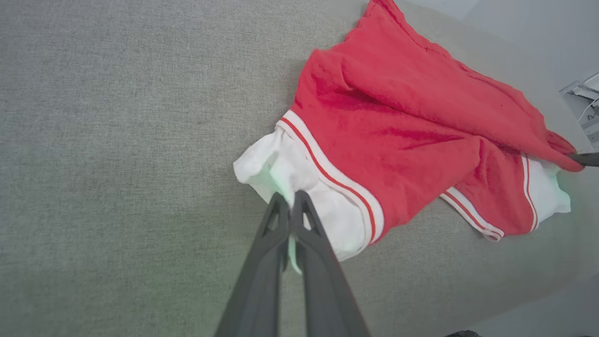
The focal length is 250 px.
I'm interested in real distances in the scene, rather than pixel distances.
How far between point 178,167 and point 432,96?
231mm

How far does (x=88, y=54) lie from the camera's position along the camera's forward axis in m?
0.177

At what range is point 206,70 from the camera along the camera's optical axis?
20.1 centimetres

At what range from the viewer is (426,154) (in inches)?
8.50

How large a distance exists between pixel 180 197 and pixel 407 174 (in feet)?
0.571

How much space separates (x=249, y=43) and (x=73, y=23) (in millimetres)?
145

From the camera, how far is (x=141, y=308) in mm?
145

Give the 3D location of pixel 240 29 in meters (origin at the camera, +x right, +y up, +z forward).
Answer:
(-0.057, 0.134, 0.228)

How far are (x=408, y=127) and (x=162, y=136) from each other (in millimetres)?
206

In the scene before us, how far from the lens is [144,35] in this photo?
196mm

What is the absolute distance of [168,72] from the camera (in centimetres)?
19.0

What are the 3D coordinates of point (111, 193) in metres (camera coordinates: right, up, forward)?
(-0.121, -0.016, 0.154)

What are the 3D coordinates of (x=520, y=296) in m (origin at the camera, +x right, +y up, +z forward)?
(0.224, -0.130, 0.248)

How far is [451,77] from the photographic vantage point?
298mm

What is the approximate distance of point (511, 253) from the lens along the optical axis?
255 millimetres

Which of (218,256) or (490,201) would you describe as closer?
(218,256)

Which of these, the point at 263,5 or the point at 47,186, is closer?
the point at 47,186

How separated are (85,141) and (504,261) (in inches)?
14.94

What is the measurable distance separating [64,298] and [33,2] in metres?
0.238

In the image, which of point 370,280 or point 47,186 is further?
point 370,280

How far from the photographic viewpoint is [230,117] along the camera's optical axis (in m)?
0.193
